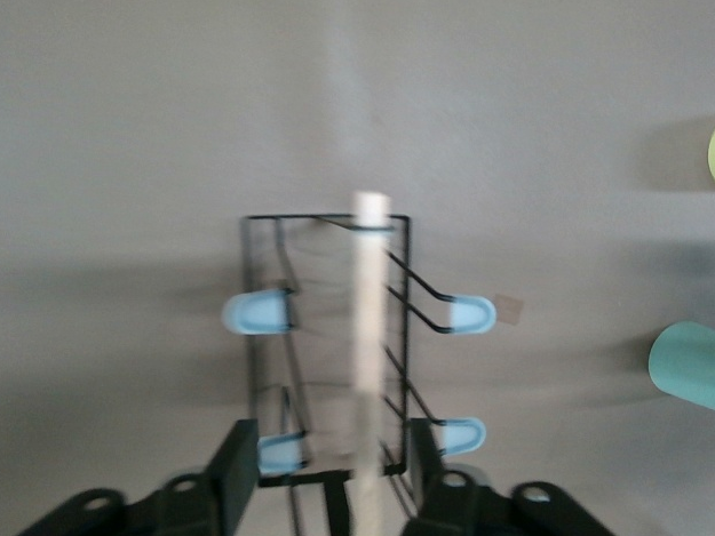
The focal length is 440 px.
The spot at pixel x=120, y=375 lies at roughly 13.8 inches from the camera.
Of the spot at pixel x=200, y=416 and the spot at pixel x=367, y=413, the camera is farther from the spot at pixel x=200, y=416.
The spot at pixel x=9, y=95 sits 12.3 inches from the camera.
